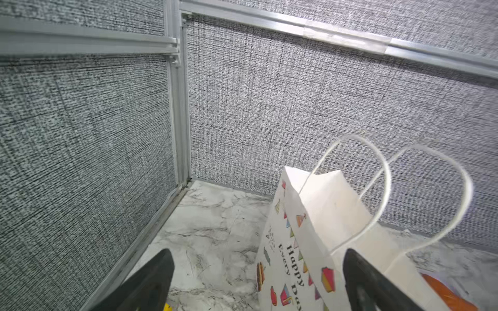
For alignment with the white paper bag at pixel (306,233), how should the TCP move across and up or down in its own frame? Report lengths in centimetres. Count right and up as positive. (+6.2, -8.1)
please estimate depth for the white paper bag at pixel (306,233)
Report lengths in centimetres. 21.0
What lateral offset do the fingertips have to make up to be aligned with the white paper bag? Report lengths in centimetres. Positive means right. +6.2
